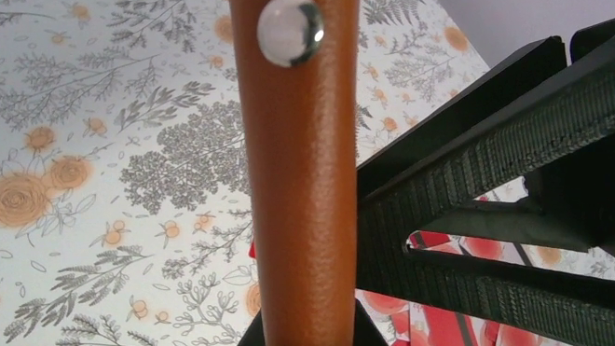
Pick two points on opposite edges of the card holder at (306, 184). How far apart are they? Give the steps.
Real size ≈ 1.2 cm
Opposite edges: (249, 174), (355, 174)
Apparent size = 355 − 249 = 106 px
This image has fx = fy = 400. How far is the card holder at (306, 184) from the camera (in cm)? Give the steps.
Distance from the camera = focal length × real size ÷ apparent size = 400 × 1.2 ÷ 106 = 4.5 cm
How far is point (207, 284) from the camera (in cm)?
34.6
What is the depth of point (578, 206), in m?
0.121
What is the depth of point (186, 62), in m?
0.428
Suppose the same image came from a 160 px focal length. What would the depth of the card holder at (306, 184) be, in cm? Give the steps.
Distance from the camera = focal length × real size ÷ apparent size = 160 × 1.2 ÷ 106 = 1.8 cm
